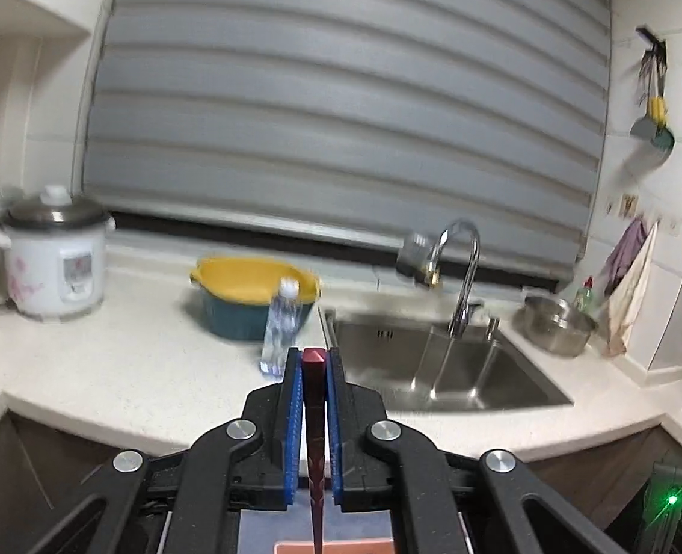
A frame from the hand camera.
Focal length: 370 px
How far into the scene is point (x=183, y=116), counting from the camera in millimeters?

839 mm

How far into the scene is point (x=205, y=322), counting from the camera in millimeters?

762 mm

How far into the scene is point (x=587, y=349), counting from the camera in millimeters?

1049 mm

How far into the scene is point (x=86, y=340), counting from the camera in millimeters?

572 mm

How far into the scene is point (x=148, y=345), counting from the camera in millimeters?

624 mm

